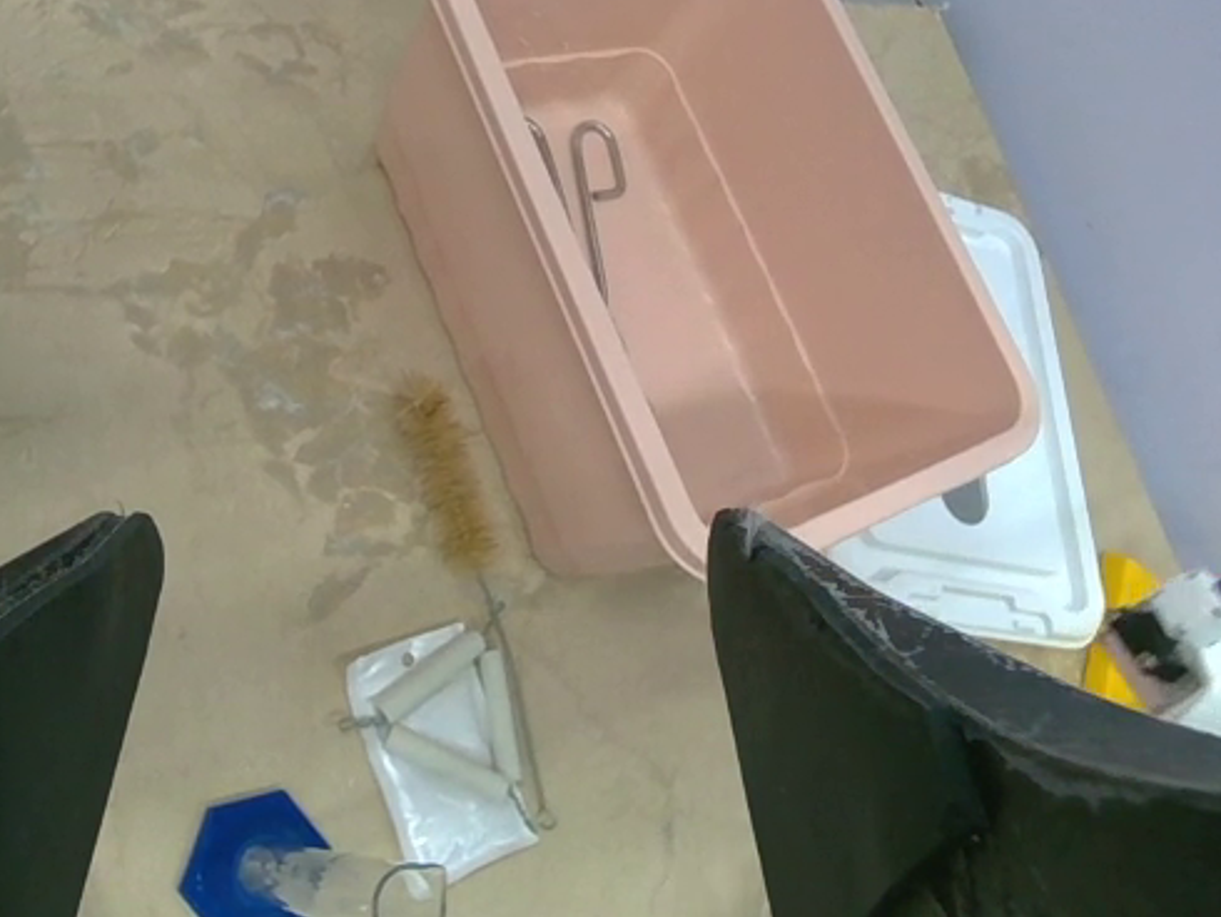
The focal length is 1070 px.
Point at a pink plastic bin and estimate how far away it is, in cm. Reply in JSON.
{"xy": [788, 375], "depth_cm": 57.2}
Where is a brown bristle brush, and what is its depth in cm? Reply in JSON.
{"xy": [427, 419], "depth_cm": 50.6}
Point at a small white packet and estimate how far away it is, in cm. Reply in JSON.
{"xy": [457, 828], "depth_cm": 43.9}
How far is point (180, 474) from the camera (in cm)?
44.9
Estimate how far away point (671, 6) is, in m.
0.55
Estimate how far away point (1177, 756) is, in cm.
6.7
